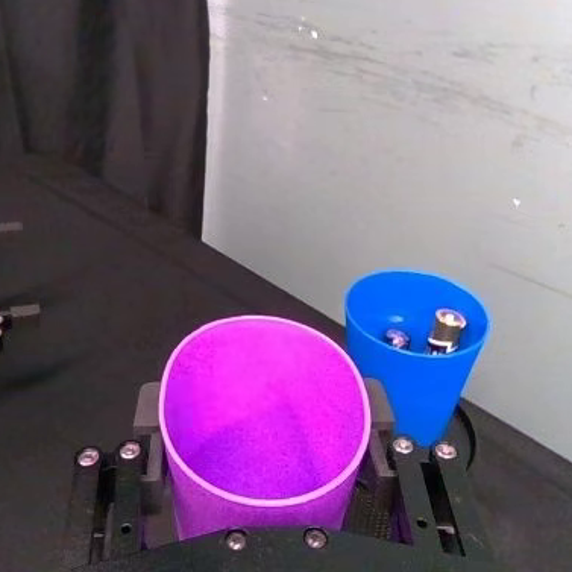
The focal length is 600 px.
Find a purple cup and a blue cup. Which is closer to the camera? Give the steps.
Purple cup: pixel (264, 430), depth ≈ 17.2 cm
Blue cup: pixel (418, 363), depth ≈ 24.4 cm
Comparison: 17.2 < 24.4
Closer to the camera: purple cup
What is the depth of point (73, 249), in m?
0.654
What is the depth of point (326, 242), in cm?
93.1
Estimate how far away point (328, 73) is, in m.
0.833
